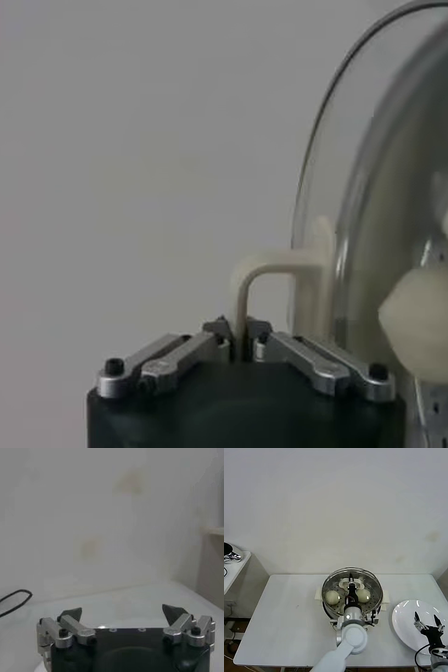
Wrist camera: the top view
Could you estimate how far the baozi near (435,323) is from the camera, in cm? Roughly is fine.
Estimated at 24 centimeters.
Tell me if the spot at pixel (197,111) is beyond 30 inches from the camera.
no
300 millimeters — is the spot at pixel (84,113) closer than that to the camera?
no
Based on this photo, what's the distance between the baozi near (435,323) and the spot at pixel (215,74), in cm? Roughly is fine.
Close to 36 centimeters.
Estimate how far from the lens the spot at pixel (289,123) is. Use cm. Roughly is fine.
The spot at pixel (289,123) sits about 48 centimeters away.
